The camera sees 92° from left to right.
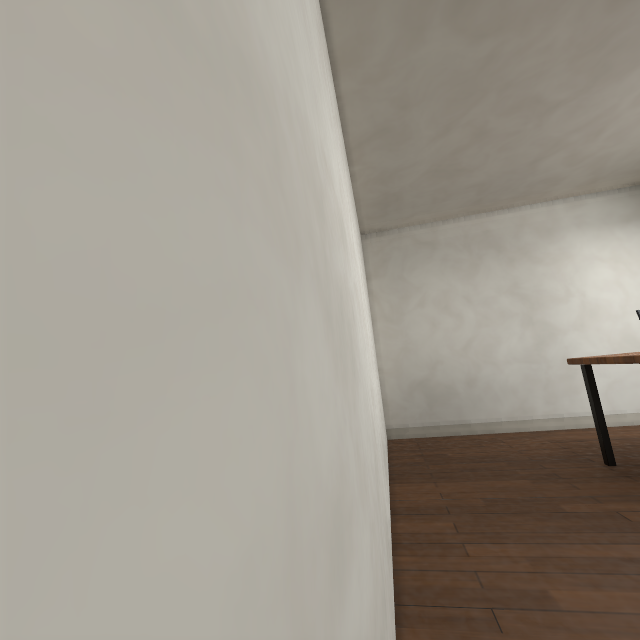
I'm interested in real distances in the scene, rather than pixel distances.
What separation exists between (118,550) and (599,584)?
5.687 ft

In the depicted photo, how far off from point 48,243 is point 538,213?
4.718m

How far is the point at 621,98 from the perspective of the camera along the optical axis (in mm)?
2270

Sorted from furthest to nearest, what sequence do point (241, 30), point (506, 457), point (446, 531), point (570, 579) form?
point (506, 457) > point (446, 531) > point (570, 579) > point (241, 30)

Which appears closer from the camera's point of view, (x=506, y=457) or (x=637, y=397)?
(x=506, y=457)

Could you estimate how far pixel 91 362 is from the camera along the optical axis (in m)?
0.082

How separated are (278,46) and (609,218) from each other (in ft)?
15.514

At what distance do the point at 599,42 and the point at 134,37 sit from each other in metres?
2.901

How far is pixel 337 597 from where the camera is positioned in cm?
30.8

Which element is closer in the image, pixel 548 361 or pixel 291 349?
pixel 291 349

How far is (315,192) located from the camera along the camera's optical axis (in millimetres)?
528

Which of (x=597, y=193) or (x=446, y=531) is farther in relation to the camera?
(x=597, y=193)

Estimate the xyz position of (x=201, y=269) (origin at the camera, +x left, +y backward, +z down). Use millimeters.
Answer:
(54, -141, -23)

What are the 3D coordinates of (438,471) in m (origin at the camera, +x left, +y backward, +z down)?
(-0.938, -2.423, 1.199)

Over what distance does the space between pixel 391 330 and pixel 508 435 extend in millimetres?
1680

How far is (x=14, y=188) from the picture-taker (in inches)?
2.71

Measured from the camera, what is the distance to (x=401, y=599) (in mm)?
1134

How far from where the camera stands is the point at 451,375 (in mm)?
3639

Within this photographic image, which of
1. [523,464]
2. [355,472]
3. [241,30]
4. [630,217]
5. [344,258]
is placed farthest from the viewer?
[630,217]

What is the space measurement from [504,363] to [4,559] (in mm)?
4144

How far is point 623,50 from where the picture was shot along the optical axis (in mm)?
1900

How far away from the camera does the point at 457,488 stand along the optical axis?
81.33 inches

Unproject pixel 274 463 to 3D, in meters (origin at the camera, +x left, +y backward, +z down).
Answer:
(0.029, -0.195, 0.091)
